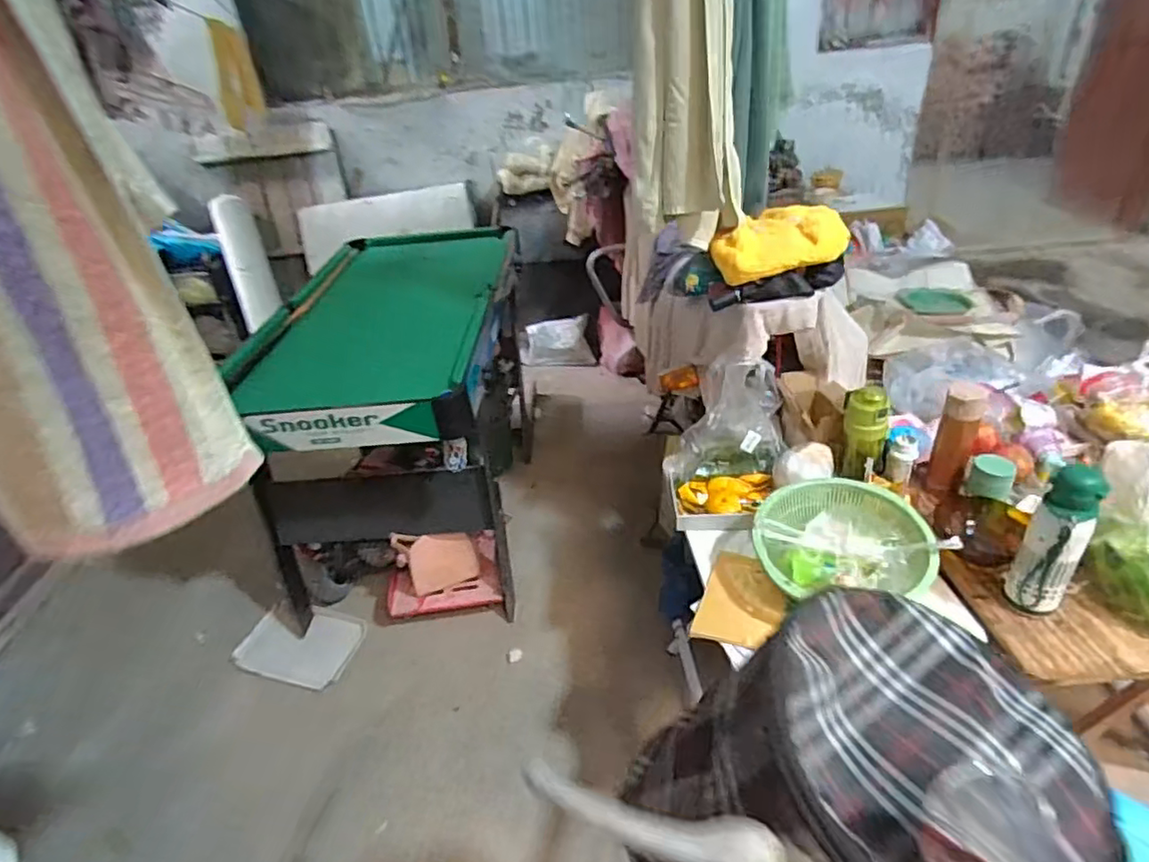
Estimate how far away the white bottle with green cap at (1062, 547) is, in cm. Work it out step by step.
Opposite edges: (1091, 465), (1022, 611)
Actual size ~ 22.5 cm
Apparent size = sqrt((1091 - 1022)**2 + (611 - 465)**2) = 161 px
Focal length ~ 620 px
Depth = focal length * actual size / apparent size = 620 * 22.5 / 161 = 86.6 cm
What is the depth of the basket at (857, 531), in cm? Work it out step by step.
Opposite edges: (752, 540), (935, 536)
Actual size ~ 30.0 cm
Apparent size = sqrt((935 - 752)**2 + (540 - 536)**2) = 183 px
Depth = focal length * actual size / apparent size = 620 * 30.0 / 183 = 101.6 cm
